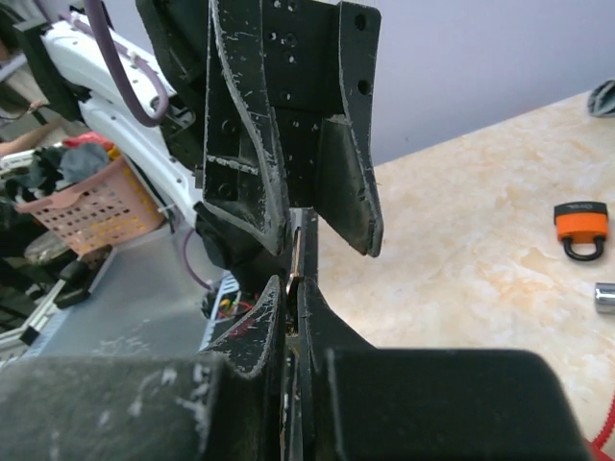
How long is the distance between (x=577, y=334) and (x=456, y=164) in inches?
13.00

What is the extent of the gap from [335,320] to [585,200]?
1.474ft

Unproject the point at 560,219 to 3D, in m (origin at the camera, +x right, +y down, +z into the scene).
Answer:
(0.263, -0.015, 0.387)

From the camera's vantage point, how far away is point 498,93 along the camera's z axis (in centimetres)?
66.0

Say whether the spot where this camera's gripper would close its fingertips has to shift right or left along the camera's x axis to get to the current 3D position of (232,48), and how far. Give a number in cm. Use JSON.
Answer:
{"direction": "left", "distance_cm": 2.6}

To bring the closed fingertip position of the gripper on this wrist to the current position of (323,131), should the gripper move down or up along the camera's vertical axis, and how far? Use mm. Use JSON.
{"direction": "up", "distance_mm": 68}

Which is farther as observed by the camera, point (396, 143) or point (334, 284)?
point (396, 143)

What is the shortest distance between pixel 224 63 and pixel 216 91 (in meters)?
0.018

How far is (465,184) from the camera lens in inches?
20.94

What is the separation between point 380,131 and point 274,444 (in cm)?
69.9

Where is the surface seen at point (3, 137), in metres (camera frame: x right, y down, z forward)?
(-0.660, -0.208, 0.807)

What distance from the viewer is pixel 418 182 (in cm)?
58.3

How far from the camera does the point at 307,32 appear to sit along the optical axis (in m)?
0.172

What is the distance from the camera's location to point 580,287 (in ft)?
1.120

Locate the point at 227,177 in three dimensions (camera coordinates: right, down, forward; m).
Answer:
(-0.037, -0.026, 0.176)

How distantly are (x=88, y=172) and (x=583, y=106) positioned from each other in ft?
2.897

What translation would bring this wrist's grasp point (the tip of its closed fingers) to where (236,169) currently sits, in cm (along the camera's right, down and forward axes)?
(-2.9, -5.0, 2.5)

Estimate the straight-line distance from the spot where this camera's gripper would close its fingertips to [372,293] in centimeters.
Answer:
30.8

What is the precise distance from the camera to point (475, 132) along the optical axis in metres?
0.636

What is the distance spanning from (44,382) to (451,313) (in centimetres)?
38.8

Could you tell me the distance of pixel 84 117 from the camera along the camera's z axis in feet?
1.489

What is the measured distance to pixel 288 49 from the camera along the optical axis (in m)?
0.170

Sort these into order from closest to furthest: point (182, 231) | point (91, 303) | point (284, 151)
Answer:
1. point (284, 151)
2. point (91, 303)
3. point (182, 231)

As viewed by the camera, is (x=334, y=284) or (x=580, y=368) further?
(x=334, y=284)

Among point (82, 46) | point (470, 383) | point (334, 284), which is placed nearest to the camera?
point (470, 383)

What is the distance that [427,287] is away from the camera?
1.362ft

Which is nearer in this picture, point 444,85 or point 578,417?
point 578,417
